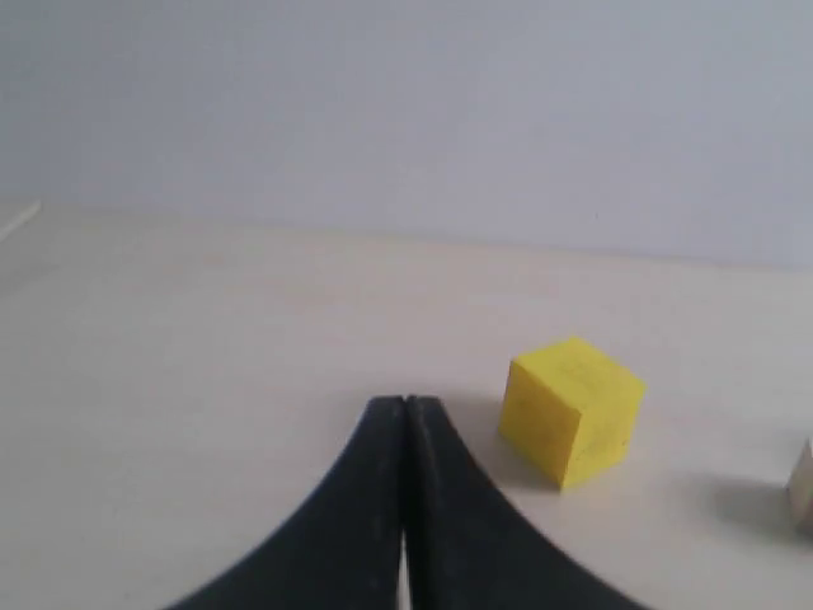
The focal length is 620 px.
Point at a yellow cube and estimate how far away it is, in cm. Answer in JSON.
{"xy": [571, 408], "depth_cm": 36.7}
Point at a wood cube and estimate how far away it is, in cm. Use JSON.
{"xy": [803, 486], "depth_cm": 37.9}
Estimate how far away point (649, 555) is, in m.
0.356
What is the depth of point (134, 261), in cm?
60.2
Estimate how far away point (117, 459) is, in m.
0.383
